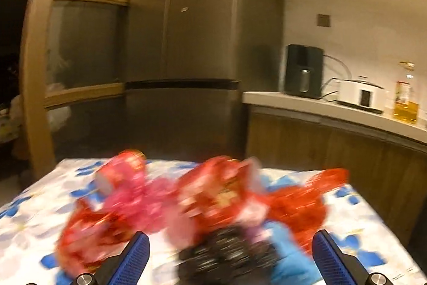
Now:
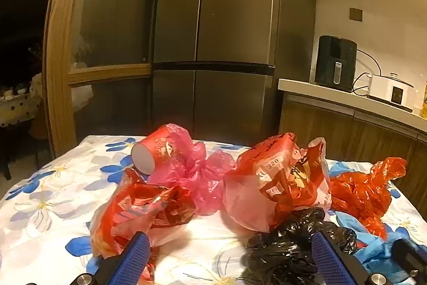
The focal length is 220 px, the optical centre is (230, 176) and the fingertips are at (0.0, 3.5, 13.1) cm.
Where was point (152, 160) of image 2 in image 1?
[111, 185]
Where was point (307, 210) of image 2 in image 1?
[225, 228]
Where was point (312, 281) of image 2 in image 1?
out of view
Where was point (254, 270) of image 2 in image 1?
[182, 280]
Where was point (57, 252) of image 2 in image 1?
[32, 266]
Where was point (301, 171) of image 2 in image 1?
[231, 191]
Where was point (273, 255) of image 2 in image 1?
[192, 268]
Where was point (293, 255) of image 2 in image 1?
[209, 268]
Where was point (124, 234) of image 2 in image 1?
[79, 251]
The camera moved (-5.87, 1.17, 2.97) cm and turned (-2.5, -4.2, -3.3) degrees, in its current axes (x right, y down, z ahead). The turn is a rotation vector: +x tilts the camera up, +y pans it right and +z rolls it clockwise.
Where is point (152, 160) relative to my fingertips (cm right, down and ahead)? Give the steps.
In image 1: (111, 185)
Lens distortion: too large to triangulate
Depth by eye ~ 30.3 cm
Right of the camera ~ -11.3 cm
Down from the camera ~ -2.3 cm
Offset = (right, down, depth) - fingertips = (-11.3, -2.3, 30.3) - (0.0, 3.5, 13.1) = (-11.3, -5.8, 17.2) cm
Would closing now pinch that exact spot? no
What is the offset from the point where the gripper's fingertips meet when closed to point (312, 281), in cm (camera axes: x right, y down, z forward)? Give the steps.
In image 1: out of view, so can't triangulate
Depth by eye ~ 14.1 cm
Right of the camera ~ 6.1 cm
Down from the camera ~ 7.8 cm
Offset = (right, down, depth) - fingertips = (6.1, 7.8, 14.1) - (0.0, 3.5, 13.1) = (6.1, 4.3, 1.0) cm
Would closing now pinch that exact spot? no
